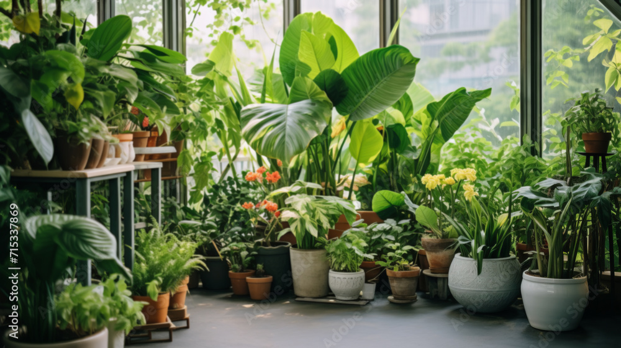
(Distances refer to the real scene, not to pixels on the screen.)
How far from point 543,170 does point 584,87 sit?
0.67 meters

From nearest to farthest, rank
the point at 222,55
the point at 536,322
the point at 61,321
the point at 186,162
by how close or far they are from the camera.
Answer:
1. the point at 61,321
2. the point at 536,322
3. the point at 186,162
4. the point at 222,55

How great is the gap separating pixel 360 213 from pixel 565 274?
4.87 ft

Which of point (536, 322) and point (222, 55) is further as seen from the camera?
point (222, 55)

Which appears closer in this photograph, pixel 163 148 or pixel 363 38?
pixel 163 148

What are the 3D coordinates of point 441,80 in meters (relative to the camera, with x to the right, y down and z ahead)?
(1.01, -0.72, 4.16)

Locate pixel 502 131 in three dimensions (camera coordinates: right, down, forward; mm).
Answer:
(1420, -318, 4012)

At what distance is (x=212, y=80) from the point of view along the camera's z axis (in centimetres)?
341

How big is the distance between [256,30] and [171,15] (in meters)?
0.67

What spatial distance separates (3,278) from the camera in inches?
74.4

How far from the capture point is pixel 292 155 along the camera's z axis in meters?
3.02

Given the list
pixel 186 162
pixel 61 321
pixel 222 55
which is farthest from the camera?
pixel 222 55

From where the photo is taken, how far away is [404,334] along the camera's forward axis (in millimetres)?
2670

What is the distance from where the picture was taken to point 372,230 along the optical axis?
351cm

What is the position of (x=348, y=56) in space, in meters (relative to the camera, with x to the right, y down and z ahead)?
(0.26, -0.81, 3.72)

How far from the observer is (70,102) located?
1.93 m

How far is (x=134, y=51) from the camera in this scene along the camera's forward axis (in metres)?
2.59

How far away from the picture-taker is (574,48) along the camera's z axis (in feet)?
11.8

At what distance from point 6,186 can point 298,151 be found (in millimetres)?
1544

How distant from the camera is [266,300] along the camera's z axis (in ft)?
10.9

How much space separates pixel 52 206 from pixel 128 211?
0.46m

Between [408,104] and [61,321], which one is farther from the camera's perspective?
[408,104]

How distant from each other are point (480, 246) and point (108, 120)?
6.60ft
